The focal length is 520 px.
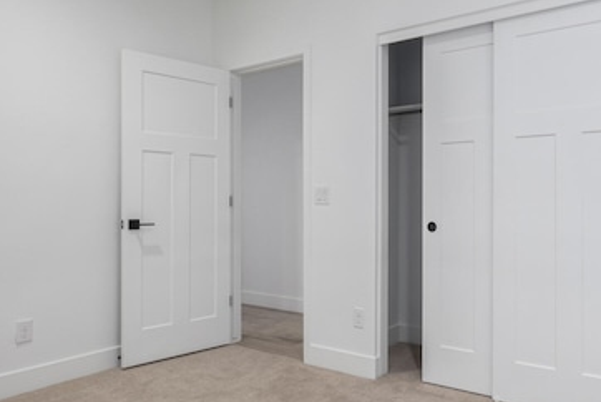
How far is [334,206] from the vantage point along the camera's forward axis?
11.1 ft

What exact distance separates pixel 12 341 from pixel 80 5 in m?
2.09

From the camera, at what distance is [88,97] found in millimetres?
3584

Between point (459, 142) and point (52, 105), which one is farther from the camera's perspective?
point (52, 105)

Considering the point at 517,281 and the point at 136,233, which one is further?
the point at 136,233

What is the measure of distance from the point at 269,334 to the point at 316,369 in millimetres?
1061

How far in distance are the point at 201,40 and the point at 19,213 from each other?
1846 millimetres

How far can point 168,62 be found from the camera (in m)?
3.80

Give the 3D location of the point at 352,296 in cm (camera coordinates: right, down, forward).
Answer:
(34, 61, 328)

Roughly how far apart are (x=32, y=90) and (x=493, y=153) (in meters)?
2.73

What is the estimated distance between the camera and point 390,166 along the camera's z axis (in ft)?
13.1

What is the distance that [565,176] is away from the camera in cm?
239

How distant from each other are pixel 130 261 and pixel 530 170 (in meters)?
2.61

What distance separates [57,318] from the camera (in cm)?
345

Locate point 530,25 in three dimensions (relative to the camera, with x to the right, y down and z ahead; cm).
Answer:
(119, -91, 251)

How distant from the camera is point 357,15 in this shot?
3231 millimetres

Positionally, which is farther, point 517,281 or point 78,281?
point 78,281

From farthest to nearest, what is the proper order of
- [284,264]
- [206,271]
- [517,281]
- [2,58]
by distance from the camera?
1. [284,264]
2. [206,271]
3. [2,58]
4. [517,281]

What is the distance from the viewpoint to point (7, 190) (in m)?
3.24

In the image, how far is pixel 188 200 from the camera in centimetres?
388

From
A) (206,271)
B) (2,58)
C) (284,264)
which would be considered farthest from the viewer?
(284,264)

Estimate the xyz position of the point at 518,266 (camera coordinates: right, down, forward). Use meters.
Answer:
(1.15, 0.35, 2.57)

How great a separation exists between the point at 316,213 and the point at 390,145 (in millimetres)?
914
